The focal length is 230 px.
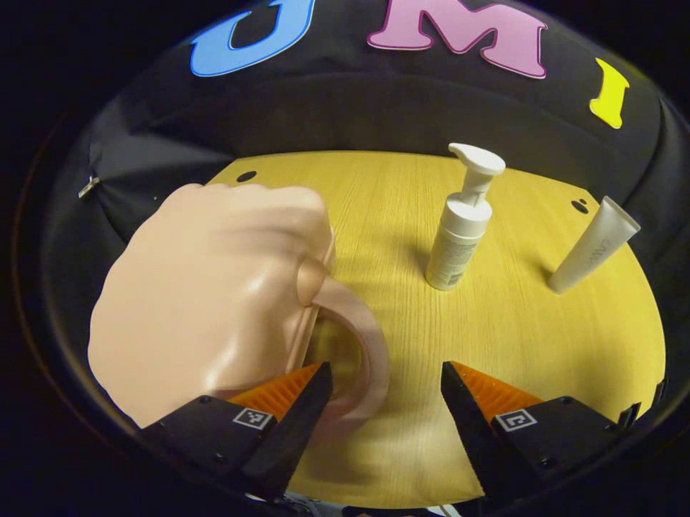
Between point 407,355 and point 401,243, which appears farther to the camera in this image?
point 401,243

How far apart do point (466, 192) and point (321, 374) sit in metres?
0.19

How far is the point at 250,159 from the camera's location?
1.986ft

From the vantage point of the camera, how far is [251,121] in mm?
451

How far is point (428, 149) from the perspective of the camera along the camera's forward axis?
1.555ft

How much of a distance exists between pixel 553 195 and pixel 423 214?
377mm

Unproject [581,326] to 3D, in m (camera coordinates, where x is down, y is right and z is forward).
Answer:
(0.113, 0.330, 0.182)

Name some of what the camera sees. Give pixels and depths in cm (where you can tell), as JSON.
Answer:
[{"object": "white pump bottle", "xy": [465, 222], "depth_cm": 17.4}, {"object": "wooden desk", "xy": [540, 345], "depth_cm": 18.8}, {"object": "white tube", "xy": [595, 248]}, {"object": "pink suitcase", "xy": [217, 301]}]

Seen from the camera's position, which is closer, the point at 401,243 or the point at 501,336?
the point at 501,336

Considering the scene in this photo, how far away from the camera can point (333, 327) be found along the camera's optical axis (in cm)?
25.5

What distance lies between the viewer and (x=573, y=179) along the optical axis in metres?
0.37

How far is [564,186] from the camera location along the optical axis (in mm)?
392

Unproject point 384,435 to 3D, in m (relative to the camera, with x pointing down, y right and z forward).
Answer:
(0.207, 0.029, 0.168)

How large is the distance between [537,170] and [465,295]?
50.1cm

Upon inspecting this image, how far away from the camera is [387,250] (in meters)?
0.32

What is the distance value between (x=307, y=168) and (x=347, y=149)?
0.12 metres

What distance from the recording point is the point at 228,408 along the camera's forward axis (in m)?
0.07

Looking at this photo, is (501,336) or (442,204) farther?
(442,204)
